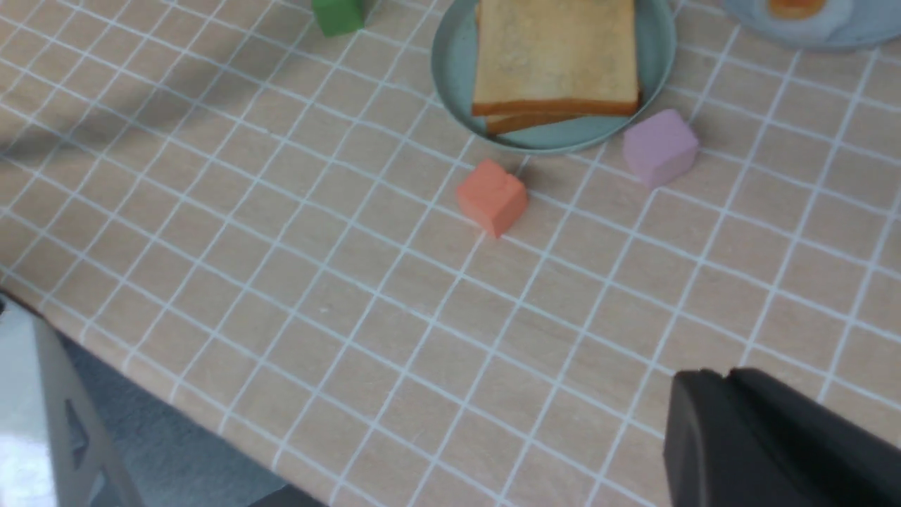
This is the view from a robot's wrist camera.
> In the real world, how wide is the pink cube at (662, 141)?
roughly 0.048 metres
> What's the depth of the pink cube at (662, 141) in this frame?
The camera is 0.438 metres from the pink cube at (662, 141).
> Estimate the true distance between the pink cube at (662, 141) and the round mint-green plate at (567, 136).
Around 0.078 metres, point to point.
